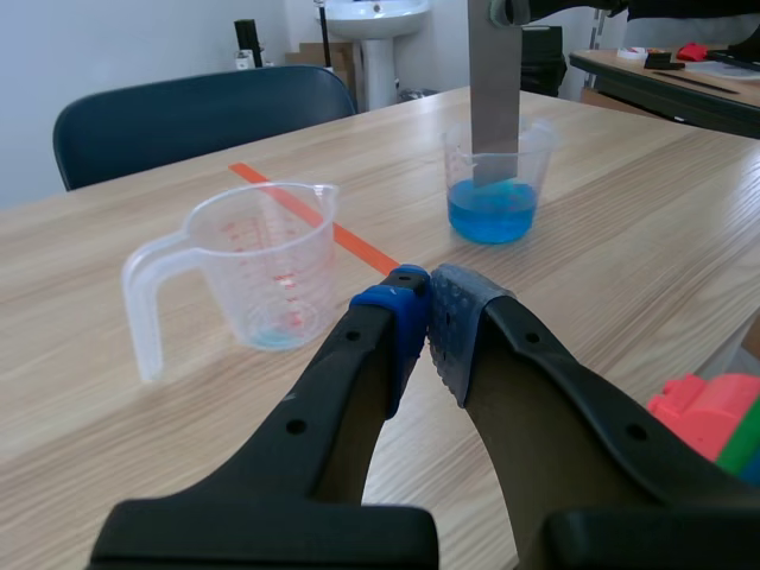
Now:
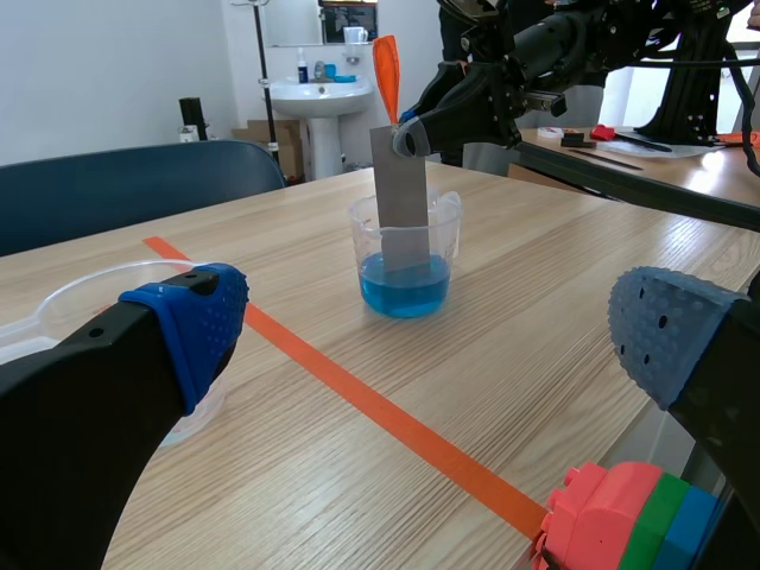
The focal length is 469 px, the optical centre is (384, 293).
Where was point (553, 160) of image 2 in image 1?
[635, 85]
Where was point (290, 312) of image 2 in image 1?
[380, 236]
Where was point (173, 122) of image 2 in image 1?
[229, 47]
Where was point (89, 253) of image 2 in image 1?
[182, 178]
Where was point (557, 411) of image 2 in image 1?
[646, 333]
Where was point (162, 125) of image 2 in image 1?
[216, 50]
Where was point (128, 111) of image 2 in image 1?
[183, 35]
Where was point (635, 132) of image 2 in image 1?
[730, 50]
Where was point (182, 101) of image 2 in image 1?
[237, 24]
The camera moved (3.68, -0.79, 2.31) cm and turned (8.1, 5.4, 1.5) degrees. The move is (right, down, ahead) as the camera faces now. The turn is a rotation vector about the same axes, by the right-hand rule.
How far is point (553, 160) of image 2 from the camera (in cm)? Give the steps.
In image 1: (635, 85)
Lens distortion: small
Without the rotation = (635, 85) rotated by (-8.1, -5.4, -1.5) degrees = (566, 162)
Disparity in x = 566 - 553 = 13 px
Pixels from centre = 566 - 384 = 182 px
Depth = (focal length * move right - pixels from centre * move ahead) / disparity = (469 * 3.68 - 182 * 2.31) / 13 = (1725.92 - 420.42) / 13 = 1305.5 / 13 = 100.4 cm
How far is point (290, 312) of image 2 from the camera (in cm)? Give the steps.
In image 1: (380, 236)
Lens distortion: small
Without the rotation = (380, 236) rotated by (-8.1, -5.4, -1.5) degrees = (335, 303)
Disparity in x = 335 - 290 = 45 px
Pixels from centre = 335 - 384 = -49 px
Depth = (focal length * move right - pixels from centre * move ahead) / disparity = (469 * 3.68 - (-49) * 2.31) / 45 = (1725.92 - (-113.19)) / 45 = 1839.11 / 45 = 40.9 cm
